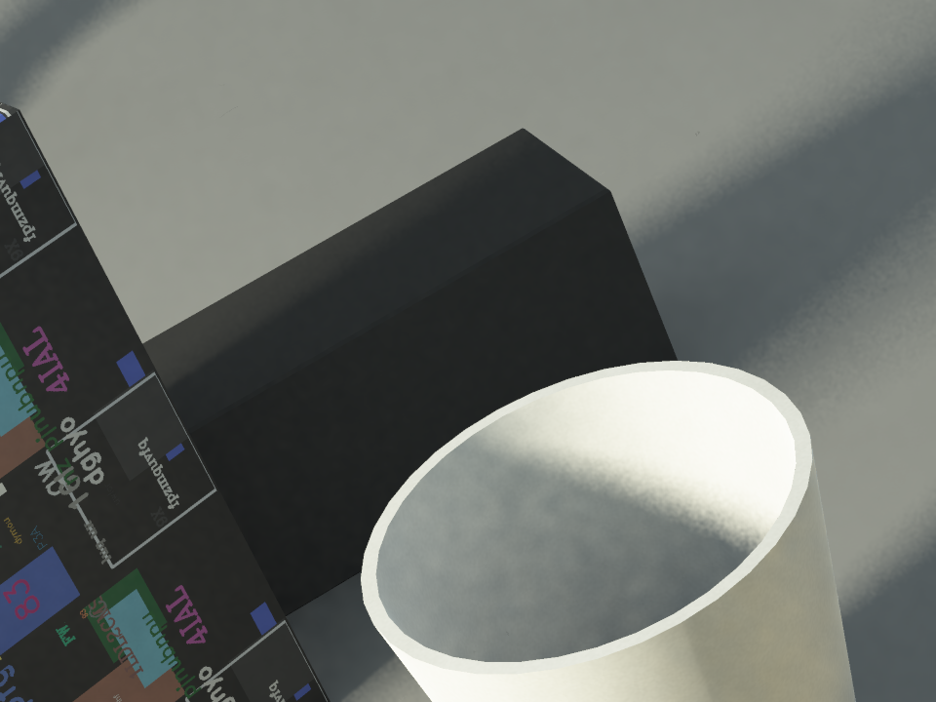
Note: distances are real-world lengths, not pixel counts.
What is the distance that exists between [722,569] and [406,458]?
0.13 m

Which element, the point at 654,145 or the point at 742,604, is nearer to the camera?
the point at 742,604

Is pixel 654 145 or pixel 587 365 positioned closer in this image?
pixel 587 365

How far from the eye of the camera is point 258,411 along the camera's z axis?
611 mm

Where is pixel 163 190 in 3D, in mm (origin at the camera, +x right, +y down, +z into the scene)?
(-98, -52, 853)

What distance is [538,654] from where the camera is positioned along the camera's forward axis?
1.723 ft

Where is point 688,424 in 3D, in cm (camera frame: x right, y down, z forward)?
(4.2, 1.4, 50.9)

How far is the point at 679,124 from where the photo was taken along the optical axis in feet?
2.51

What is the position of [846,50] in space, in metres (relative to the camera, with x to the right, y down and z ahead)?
(0.109, -0.087, 0.763)

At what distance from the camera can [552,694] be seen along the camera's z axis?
1.475ft

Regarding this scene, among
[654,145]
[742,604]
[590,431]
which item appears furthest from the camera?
[654,145]

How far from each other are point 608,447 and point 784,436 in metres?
0.05

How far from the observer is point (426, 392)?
2.058 feet

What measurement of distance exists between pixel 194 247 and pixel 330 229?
0.05 m

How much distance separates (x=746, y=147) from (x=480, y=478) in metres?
0.25

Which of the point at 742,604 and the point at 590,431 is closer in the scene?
the point at 742,604

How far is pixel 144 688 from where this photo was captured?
0.57 m

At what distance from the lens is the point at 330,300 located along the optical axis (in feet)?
2.07

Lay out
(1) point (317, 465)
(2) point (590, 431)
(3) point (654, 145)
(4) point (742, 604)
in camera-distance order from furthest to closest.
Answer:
(3) point (654, 145)
(1) point (317, 465)
(2) point (590, 431)
(4) point (742, 604)

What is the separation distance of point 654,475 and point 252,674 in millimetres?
117

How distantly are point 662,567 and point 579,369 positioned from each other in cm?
12.1

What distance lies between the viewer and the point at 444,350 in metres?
0.62

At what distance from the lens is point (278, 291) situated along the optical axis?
2.115 ft
